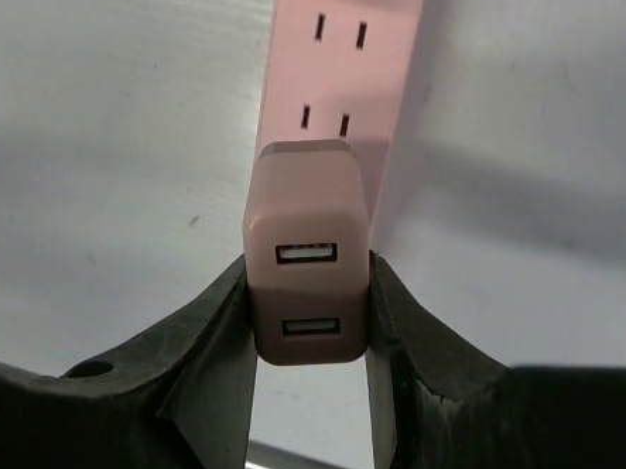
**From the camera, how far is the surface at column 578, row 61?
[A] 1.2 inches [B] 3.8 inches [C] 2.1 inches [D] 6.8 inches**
D

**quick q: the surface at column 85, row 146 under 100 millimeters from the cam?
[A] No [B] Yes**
A

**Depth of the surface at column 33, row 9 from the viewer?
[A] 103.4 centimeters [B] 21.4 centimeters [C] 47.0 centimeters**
B

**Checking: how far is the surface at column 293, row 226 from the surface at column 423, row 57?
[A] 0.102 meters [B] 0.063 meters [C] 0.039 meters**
A

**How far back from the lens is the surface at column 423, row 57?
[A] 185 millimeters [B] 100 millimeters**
A

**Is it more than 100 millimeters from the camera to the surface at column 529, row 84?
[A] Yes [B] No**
A

